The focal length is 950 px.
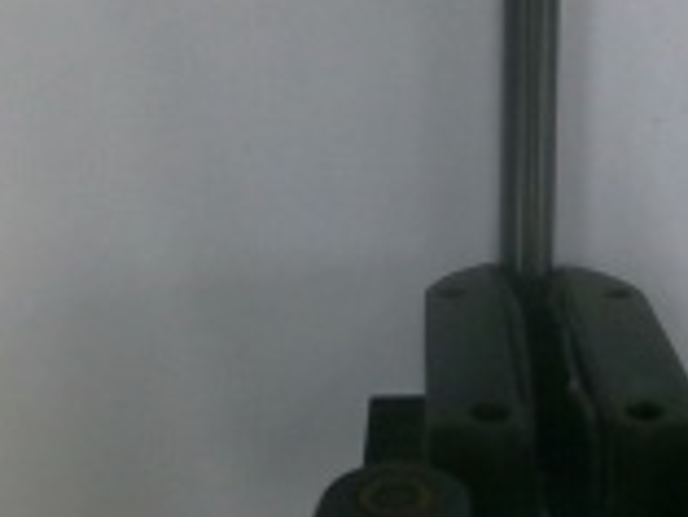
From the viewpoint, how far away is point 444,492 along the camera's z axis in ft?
0.22

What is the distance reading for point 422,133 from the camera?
0.10m

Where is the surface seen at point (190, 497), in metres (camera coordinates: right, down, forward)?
(-0.018, 0.029, 0.117)

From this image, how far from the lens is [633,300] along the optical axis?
0.280ft

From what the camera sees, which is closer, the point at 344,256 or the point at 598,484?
the point at 598,484

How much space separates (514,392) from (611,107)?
0.04m

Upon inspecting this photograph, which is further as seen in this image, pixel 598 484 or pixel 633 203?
pixel 633 203

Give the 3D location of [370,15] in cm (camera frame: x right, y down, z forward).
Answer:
(0.3, -2.6, 10.5)

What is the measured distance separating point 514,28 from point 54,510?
80 mm

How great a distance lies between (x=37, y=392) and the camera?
0.12 m

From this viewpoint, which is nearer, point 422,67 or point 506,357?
point 506,357

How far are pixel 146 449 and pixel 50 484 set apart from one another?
1.4cm

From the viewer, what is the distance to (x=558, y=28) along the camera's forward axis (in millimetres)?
100

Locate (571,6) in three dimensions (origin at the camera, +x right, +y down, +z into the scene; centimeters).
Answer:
(2.5, -2.7, 10.0)

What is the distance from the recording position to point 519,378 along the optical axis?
0.08 m

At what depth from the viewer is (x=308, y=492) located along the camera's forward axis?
11.4cm

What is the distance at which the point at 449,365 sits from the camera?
0.08 m

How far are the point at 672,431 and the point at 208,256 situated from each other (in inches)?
2.35

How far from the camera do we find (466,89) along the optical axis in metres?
0.10
